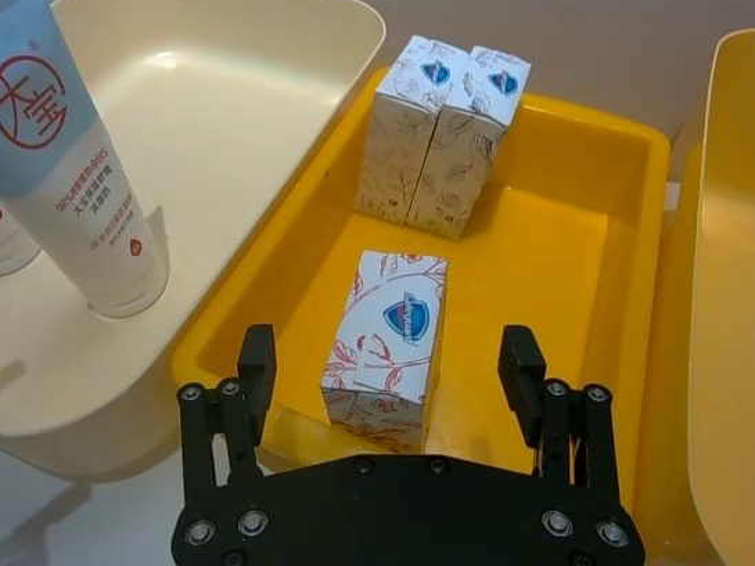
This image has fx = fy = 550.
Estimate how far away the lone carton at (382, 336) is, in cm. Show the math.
Physical size ≈ 6.9 cm
Edges: (367, 434), (396, 253)
Size in pixels = √((396 − 367)² + (434 − 253)²) = 183 px
Depth = focal length × physical size / size in pixels = 550 × 6.9 / 183 = 20.7 cm
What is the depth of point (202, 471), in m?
0.13
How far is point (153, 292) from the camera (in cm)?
31.8
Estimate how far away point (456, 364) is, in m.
0.30
